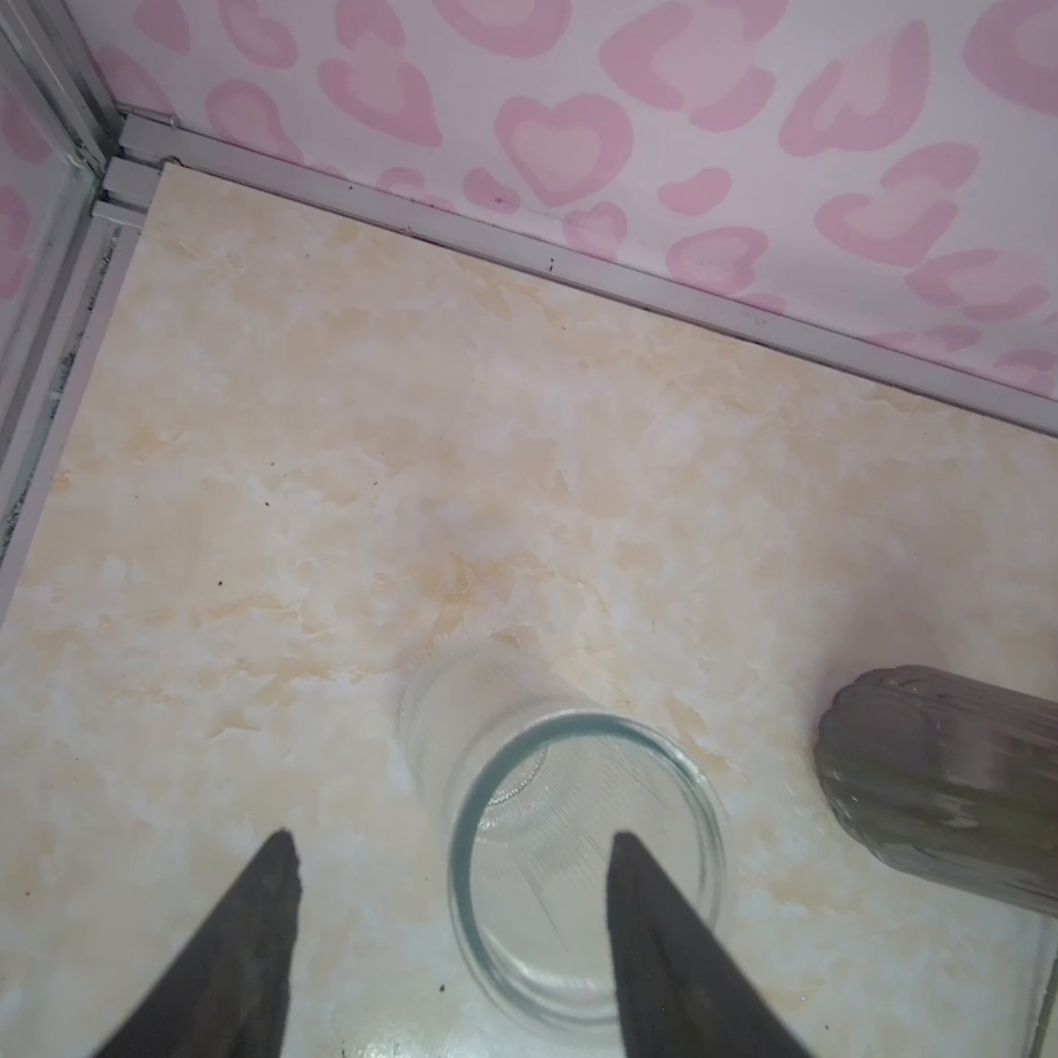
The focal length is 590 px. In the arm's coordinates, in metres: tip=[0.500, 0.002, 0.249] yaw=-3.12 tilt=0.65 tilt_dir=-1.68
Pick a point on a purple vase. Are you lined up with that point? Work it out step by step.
Purple vase: pixel (1054, 804)
Going straight down, the gripper lands at: (400, 710)
Offset right in the image ≈ 0.252 m
Offset up in the image ≈ -0.025 m
Image right, in the arm's axes = (cos(yaw), sin(yaw)) = (cos(-3.12), sin(-3.12)) = (-1.000, -0.022)
Image up, in the arm's axes = (-sin(yaw), cos(yaw)) = (0.022, -1.000)
Move = offset right × image right + offset up × image up = 0.252 × (-1.000, -0.022) + (-0.025) × (0.022, -1.000) = (-0.253, 0.019) m
New position = tip + move = (0.500, 0.002) + (-0.253, 0.019) = (0.247, 0.021) m
Length of the move = √((-0.253)² + 0.019²) = 0.254 m
Lined up (within 0.02 m)? 0.254 ≥ 0.02, so no
